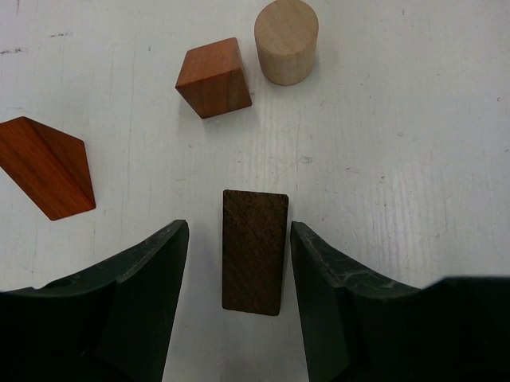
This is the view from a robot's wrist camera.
Q: Suppose the image is mirrored top-to-bottom; is the tan cylinder at (288,23) then positioned lower in it than the dark brown oblong block at (253,215)?
A: yes
Q: If the robot must leave behind whichever item appears nearer the top of the photo, which of the tan cylinder at (288,23) or the dark brown oblong block at (253,215) does it take?
A: the dark brown oblong block
